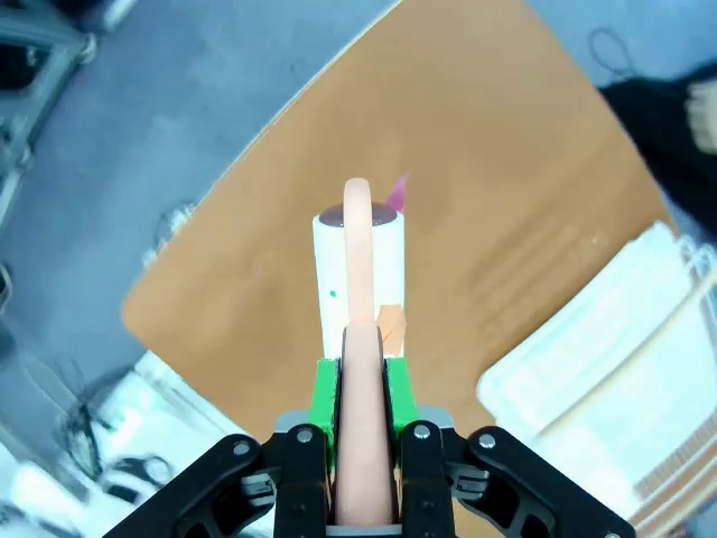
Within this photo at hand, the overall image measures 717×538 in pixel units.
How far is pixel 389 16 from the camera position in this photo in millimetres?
352

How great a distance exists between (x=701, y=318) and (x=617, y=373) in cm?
30.5

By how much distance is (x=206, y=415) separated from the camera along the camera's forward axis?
0.516 meters

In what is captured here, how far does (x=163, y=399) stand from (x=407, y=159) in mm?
449

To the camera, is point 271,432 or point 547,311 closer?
point 547,311

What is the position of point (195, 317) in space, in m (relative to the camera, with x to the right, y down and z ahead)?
(-0.190, 0.050, 0.449)

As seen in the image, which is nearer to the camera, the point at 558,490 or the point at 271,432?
the point at 558,490

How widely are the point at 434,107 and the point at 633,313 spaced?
366 mm

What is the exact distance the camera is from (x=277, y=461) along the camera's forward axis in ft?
0.301

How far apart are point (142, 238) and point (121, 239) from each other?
88 mm

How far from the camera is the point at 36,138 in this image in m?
1.081

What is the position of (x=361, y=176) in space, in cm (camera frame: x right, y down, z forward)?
(0.4, -10.0, 40.2)

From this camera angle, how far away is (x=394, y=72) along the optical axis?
370 mm

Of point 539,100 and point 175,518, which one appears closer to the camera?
point 175,518

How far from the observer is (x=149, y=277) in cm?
43.3

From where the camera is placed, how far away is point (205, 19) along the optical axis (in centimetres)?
99.4

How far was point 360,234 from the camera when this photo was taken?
15.6 cm
